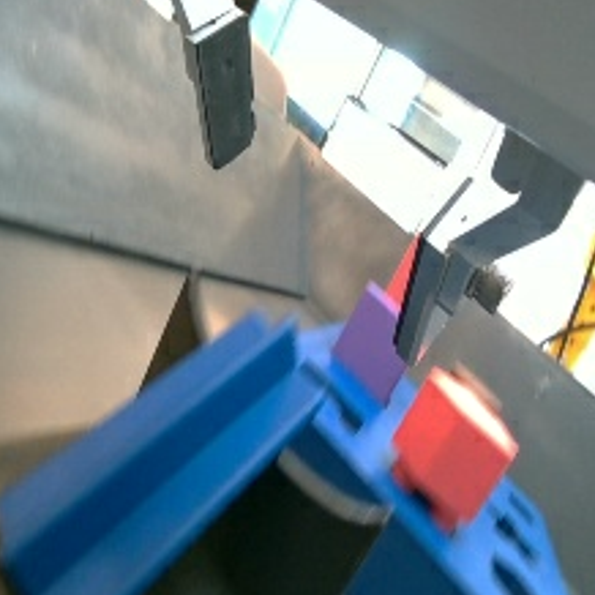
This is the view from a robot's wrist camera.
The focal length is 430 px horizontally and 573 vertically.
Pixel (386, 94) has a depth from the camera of 2974 millimeters.
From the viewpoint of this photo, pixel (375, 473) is 235 millimeters away.
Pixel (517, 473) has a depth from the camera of 503 millimeters.
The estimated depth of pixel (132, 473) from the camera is 121 millimeters.
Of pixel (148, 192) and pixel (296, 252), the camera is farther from pixel (296, 252).
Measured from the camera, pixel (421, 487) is 236 millimeters away.
